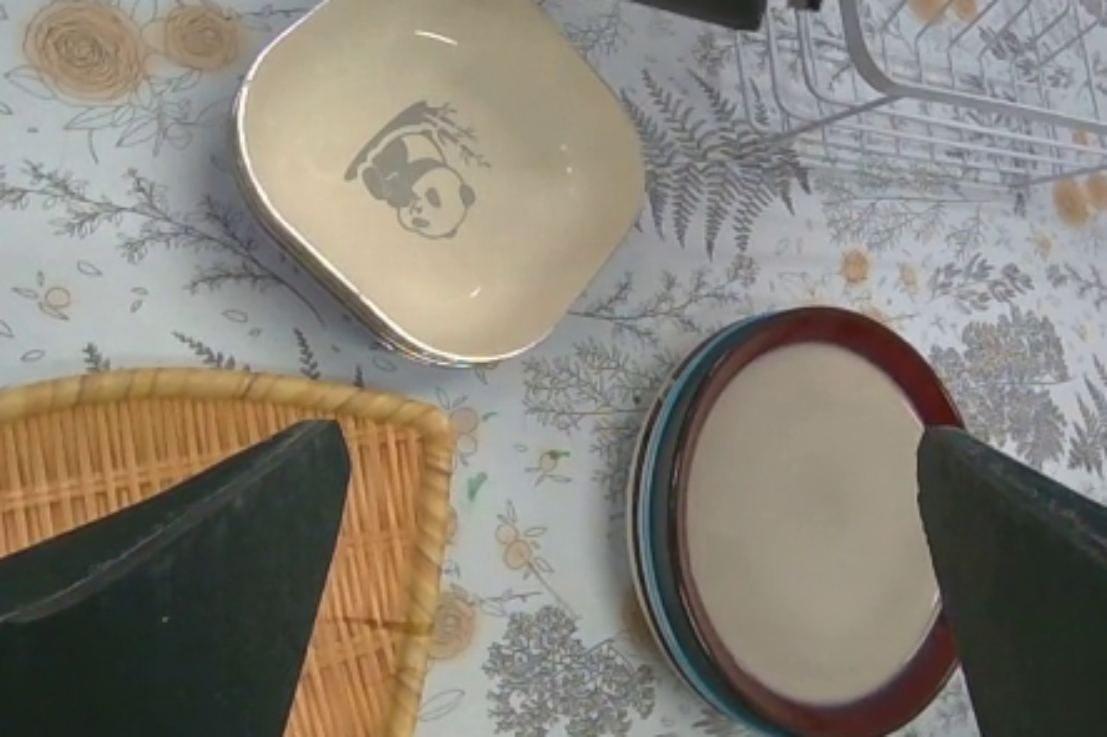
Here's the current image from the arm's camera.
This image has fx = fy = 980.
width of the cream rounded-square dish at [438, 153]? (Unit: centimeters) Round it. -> 15 cm, roughly.
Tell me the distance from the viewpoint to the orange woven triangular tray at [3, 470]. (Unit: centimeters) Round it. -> 31 cm, roughly.
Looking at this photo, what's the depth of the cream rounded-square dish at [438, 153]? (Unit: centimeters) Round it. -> The camera is 40 cm from the cream rounded-square dish at [438, 153].
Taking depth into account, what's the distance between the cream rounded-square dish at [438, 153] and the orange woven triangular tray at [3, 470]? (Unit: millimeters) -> It comes to 193 mm.
